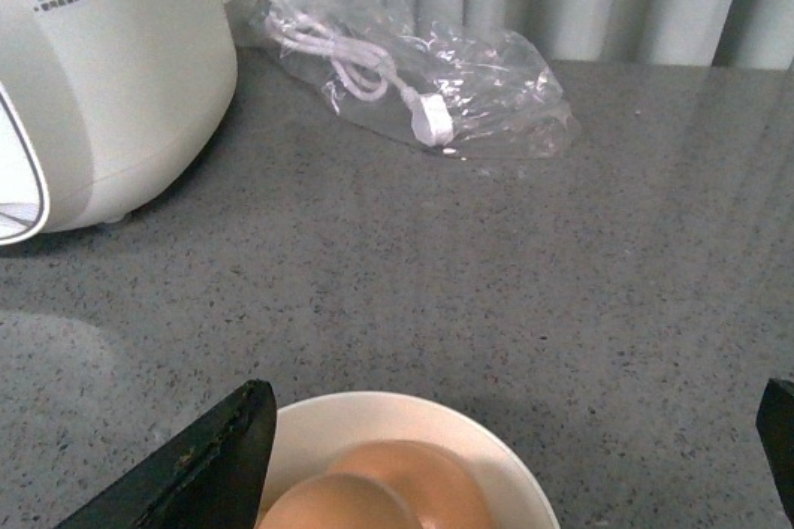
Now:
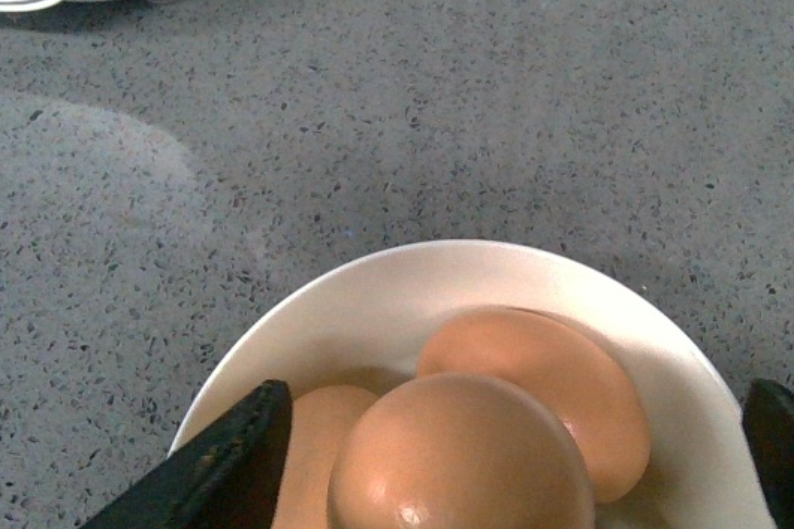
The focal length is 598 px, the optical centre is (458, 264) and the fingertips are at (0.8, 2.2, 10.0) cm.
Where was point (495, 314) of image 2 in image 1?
[378, 445]
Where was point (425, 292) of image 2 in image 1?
[326, 434]
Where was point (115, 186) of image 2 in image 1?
[68, 378]
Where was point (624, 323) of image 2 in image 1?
[471, 445]
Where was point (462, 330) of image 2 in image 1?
[353, 458]
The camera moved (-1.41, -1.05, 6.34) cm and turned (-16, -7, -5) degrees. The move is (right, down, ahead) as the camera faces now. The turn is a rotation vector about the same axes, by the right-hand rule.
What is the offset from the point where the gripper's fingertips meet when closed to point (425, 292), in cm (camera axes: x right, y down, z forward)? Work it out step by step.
In image 1: (326, 434)
Lens distortion: small
Without the rotation = (326, 434) rotated by (16, 7, 5) degrees = (398, 253)
Parallax in y = 253 - 292 = -39 px
Pixels from centre = 253 - 264 = -11 px
Depth = (focal length * move down - pixels from centre * move ahead) / parallax = (598 * (-1.05) - (-11) * 6.34) / (-39) = (-627.9 - (-69.74)) / (-39) = -558.16 / (-39) = 14.3 cm
Right of the camera = (x - centre x) * depth / focal length = (425 - 458) * 14.3 / 598 = -0.8 cm
Down from the camera = (y - centre y) * depth / focal length = (292 - 264) * 14.3 / 598 = 0.7 cm
Offset = (right, down, depth) - fingertips = (-0.8, 0.7, 14.3) - (0.8, 2.2, 10.0) = (-1.6, -1.5, 4.3) cm
Between the fingers? no
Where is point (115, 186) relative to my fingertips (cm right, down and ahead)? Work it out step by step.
In image 1: (68, 378)
Lens distortion: small
Without the rotation = (68, 378) rotated by (16, 7, 5) degrees = (166, 179)
Parallax in x = 166 - 115 = 51 px
Pixels from centre = 166 - 458 = -292 px
Depth = (focal length * move right - pixels from centre * move ahead) / parallax = (598 * (-1.41) - (-292) * 6.34) / 51 = (-843.18 - (-1851.28)) / 51 = 1008.1 / 51 = 19.8 cm
Right of the camera = (x - centre x) * depth / focal length = (115 - 458) * 19.8 / 598 = -11.4 cm
Down from the camera = (y - centre y) * depth / focal length = (186 - 264) * 19.8 / 598 = -2.6 cm
Offset = (right, down, depth) - fingertips = (-11.4, -2.6, 19.8) - (0.8, 2.2, 10.0) = (-12.2, -4.8, 9.8) cm
Between the fingers? no
